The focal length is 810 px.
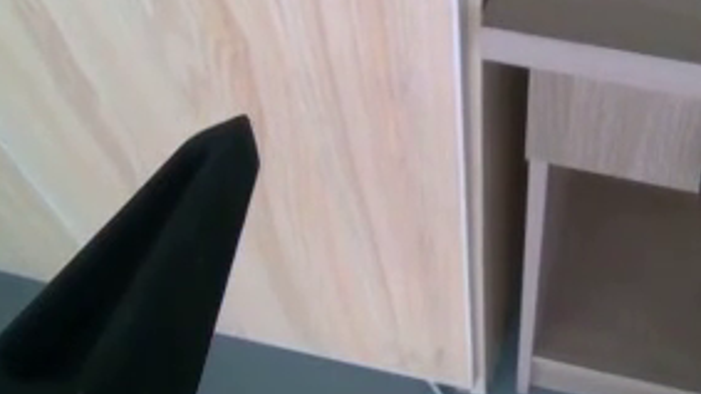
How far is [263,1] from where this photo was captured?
516 mm

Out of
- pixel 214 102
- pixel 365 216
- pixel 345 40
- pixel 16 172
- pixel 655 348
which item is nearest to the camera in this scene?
pixel 345 40

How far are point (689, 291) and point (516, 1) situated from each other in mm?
614

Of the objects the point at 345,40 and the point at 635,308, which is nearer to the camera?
the point at 345,40

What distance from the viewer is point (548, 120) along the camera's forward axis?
53.9cm

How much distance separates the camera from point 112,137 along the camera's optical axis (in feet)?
2.35

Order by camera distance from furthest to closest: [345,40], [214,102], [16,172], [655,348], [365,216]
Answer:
[655,348] > [16,172] > [365,216] > [214,102] > [345,40]

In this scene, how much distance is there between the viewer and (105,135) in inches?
28.31

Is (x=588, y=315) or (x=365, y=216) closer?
(x=365, y=216)

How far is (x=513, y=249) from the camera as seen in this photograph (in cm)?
87.0

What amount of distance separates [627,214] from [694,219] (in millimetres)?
87

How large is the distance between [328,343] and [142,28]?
494 mm

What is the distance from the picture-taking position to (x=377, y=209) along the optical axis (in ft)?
2.24

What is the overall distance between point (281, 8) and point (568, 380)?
658mm

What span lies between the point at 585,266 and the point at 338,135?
0.50 m

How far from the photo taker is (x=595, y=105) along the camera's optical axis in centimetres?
50.9

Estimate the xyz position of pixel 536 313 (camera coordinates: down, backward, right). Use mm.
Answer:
(125, -840, 195)

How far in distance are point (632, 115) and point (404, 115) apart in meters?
0.16

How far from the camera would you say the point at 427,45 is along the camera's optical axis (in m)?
0.50

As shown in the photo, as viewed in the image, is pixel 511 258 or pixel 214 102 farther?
pixel 511 258

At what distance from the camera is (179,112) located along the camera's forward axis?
0.65 meters

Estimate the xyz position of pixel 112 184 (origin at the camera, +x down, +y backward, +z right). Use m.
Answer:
(-0.010, -0.790, -0.213)

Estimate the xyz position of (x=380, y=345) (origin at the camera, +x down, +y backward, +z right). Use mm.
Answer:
(170, -929, 35)
